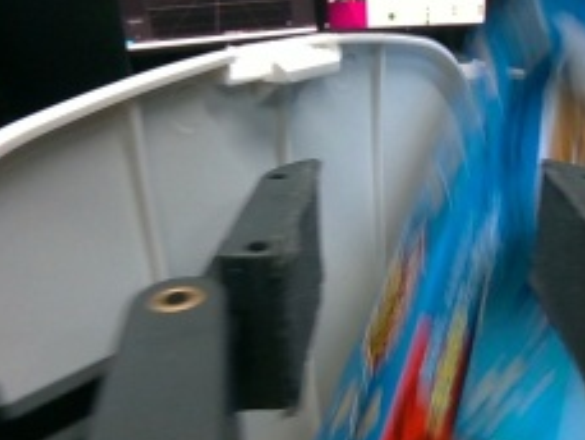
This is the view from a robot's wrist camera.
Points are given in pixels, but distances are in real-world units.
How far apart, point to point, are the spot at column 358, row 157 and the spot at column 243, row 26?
It comes to 179.0 cm.
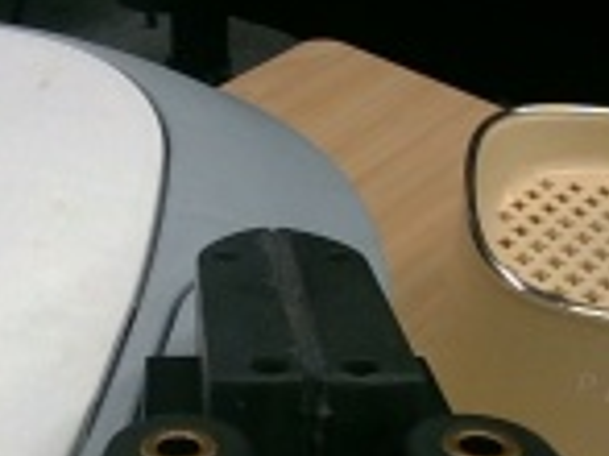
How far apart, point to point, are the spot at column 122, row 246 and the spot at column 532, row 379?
It comes to 25.1 cm.
